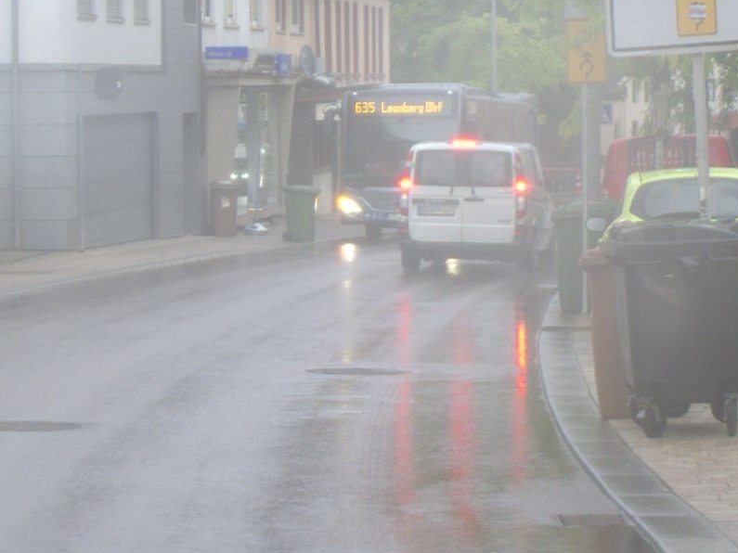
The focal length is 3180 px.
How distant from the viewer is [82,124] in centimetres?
5018

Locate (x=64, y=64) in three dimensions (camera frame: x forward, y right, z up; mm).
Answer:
(50126, -4815, 3338)

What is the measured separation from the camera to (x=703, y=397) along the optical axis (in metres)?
17.8

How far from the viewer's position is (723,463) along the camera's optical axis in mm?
16694

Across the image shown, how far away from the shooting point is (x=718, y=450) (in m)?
17.4

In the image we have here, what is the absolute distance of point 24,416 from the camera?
1950cm

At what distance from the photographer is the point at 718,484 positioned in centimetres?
1552

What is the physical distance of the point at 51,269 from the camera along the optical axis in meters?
44.1

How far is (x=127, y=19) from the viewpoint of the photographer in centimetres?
5296

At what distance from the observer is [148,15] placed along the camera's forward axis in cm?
5509
